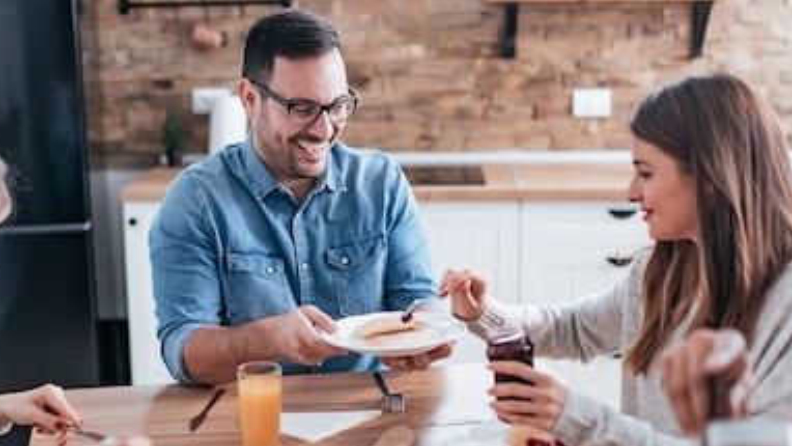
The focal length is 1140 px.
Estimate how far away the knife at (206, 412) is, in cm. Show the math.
Edge pixels: (225, 388), (189, 430)
True size across the view ≈ 9.6 cm
Size in the image = √((225 - 189)² + (430 - 388)²) = 55 px
Depth = focal length × true size / size in the image = 1140 × 9.6 / 55 = 199.0 cm
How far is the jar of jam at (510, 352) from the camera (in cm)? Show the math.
Edge pixels: (510, 332), (510, 383)
True size across the view ≈ 7.5 cm
Size in the image = 383 - 332 = 51 px
Depth = focal length × true size / size in the image = 1140 × 7.5 / 51 = 167.6 cm
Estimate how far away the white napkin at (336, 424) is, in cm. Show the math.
Edge pixels: (281, 417), (381, 414)
True size across the view ≈ 16.8 cm
Size in the image = √((381 - 281)² + (417 - 414)²) = 100 px
Depth = focal length × true size / size in the image = 1140 × 16.8 / 100 = 191.5 cm
